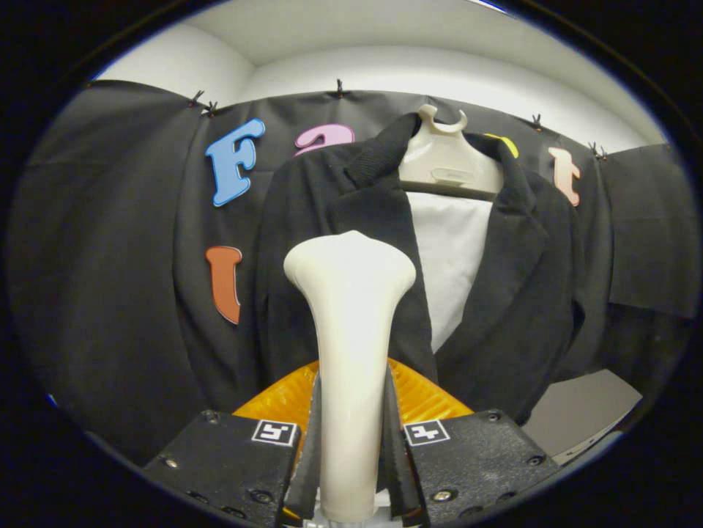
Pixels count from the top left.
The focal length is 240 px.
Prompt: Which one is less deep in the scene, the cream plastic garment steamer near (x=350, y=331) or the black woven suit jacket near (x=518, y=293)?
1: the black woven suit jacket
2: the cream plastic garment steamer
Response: 2

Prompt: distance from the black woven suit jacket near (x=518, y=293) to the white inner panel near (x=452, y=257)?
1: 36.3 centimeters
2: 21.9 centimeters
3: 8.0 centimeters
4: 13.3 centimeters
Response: 3

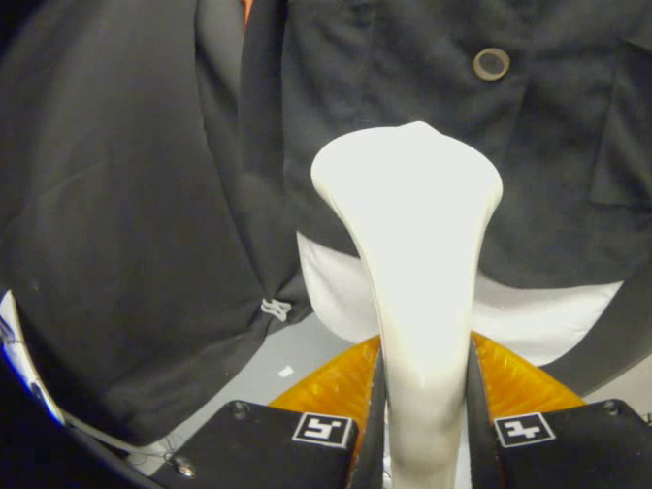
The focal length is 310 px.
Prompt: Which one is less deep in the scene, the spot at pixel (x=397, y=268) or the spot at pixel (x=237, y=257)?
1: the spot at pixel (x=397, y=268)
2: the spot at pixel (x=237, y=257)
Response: 1

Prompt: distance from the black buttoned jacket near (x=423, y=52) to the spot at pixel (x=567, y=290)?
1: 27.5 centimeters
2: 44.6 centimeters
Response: 1

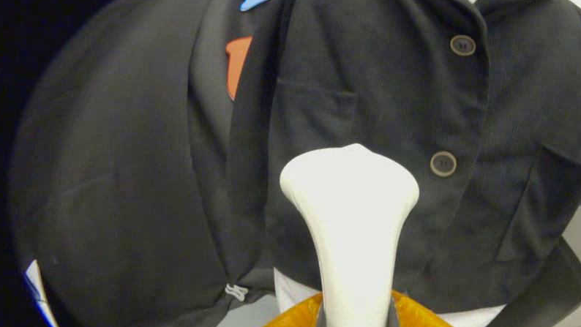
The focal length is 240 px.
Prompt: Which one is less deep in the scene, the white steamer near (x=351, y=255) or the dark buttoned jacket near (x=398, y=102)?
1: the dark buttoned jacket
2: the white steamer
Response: 2

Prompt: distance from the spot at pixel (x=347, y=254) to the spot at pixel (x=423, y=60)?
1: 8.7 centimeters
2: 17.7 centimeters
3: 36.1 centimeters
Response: 2

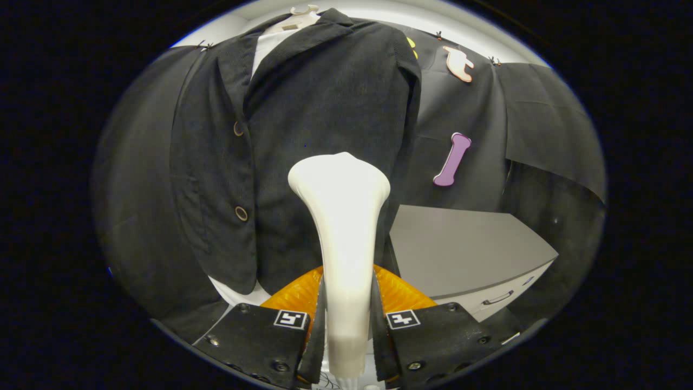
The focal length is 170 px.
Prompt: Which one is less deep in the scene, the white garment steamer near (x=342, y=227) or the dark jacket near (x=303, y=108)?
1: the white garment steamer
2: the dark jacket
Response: 1

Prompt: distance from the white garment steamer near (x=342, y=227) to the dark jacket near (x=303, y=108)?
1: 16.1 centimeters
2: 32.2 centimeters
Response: 1

